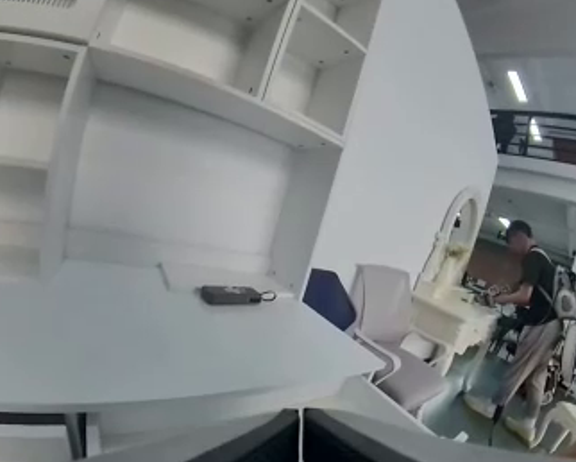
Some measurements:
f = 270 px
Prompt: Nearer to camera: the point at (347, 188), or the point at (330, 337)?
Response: Looks like the point at (330, 337).

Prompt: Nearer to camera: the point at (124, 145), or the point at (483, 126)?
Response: Looks like the point at (124, 145).

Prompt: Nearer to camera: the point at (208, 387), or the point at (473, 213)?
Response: Looks like the point at (208, 387).

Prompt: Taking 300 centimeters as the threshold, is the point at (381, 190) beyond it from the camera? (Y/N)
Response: N

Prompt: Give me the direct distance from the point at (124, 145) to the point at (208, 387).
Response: approx 70.2 centimeters

